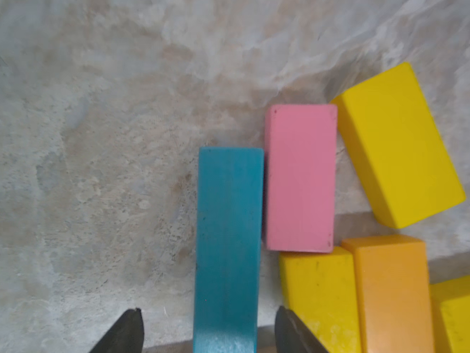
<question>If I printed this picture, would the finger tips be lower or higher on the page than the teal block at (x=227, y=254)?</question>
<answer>Lower.</answer>
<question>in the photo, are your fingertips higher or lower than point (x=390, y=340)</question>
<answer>Higher.</answer>
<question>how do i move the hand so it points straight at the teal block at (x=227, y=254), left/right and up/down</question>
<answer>Right 0.8 cm and up 1.4 cm.</answer>
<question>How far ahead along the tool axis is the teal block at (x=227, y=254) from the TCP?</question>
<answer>1.9 cm.</answer>
